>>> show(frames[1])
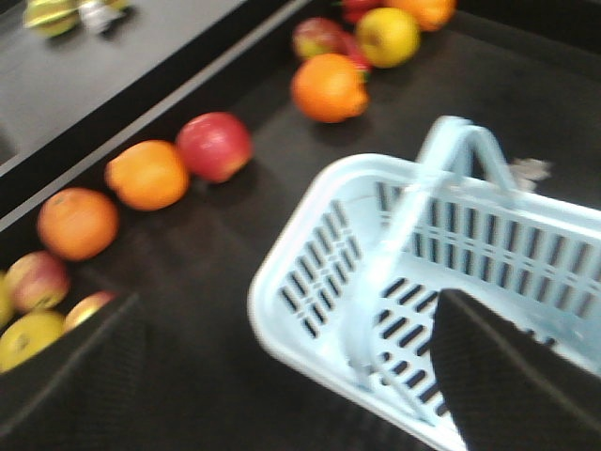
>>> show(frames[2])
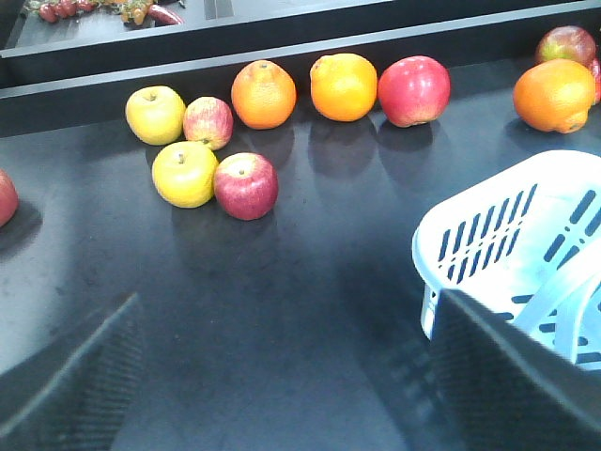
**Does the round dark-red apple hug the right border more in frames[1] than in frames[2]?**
no

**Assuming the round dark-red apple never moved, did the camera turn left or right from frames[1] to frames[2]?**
left

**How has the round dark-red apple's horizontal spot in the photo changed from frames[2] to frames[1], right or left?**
left

